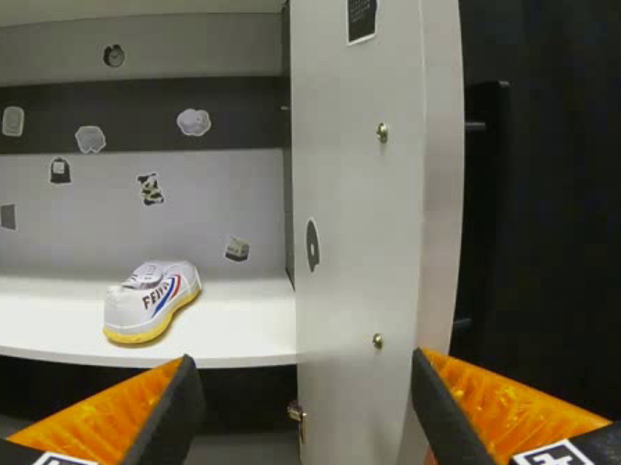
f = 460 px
Operator: I'm trying to tell which is farther from the camera, point (146, 28) or point (524, 118).
Robot: Point (524, 118).
Operator: Which has the lower depth value, point (88, 115) or point (239, 333)?
Robot: Point (239, 333).
Operator: Need to know how much deeper point (536, 315) is than point (277, 78).
Robot: Around 0.334 meters.
Operator: Give the depth of point (378, 239) relative to the camera.
Robot: Around 0.177 meters.
